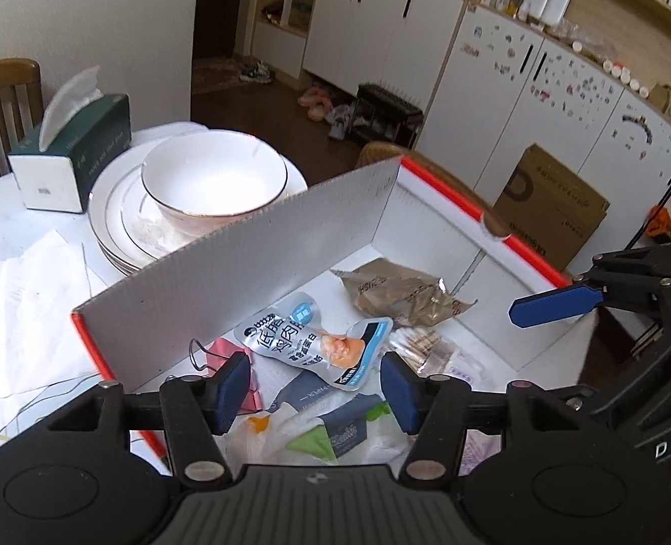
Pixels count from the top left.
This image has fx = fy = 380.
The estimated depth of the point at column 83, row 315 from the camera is 16 centimetres.
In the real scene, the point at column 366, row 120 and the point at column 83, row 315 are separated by 211 centimetres, point to point.
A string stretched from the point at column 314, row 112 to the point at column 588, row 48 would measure 159 centimetres.
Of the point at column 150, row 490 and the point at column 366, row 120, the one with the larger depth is the point at column 366, row 120.
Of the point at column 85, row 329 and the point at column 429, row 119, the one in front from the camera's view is the point at column 85, row 329.
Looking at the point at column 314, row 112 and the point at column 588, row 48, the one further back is the point at column 314, row 112.
